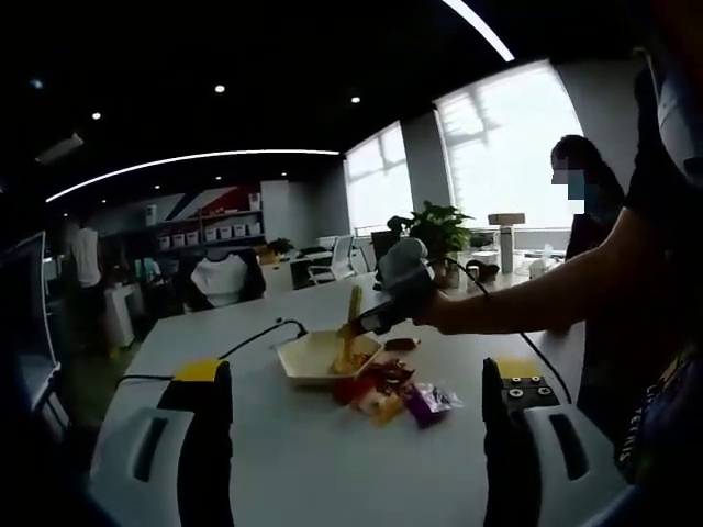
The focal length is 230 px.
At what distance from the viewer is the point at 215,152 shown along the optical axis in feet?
8.964

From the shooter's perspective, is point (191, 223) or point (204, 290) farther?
point (191, 223)

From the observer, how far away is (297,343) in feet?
1.586

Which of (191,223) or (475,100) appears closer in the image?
(475,100)

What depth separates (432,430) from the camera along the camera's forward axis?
22.4 centimetres

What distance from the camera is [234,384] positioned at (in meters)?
0.351

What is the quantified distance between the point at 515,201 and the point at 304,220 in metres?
4.286

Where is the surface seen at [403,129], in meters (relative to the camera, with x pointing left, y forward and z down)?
(-0.627, 2.835, -1.851)

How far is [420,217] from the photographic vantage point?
3.236 feet

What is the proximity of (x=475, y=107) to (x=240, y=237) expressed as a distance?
15.293ft

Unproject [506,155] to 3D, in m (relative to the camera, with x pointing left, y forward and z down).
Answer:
(-1.498, 1.811, -1.066)

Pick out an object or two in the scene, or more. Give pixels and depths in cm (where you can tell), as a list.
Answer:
- potted plant [439,231]: 89.5 cm
- wide white bench [330,460]
- tray [307,361]: 44.2 cm

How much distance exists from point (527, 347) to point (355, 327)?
35.3 centimetres

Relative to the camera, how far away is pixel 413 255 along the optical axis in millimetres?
317

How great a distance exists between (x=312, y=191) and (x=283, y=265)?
2875 mm

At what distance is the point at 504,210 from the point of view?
1987 millimetres

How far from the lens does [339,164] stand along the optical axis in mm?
4296

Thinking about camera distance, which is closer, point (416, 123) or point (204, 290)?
point (204, 290)
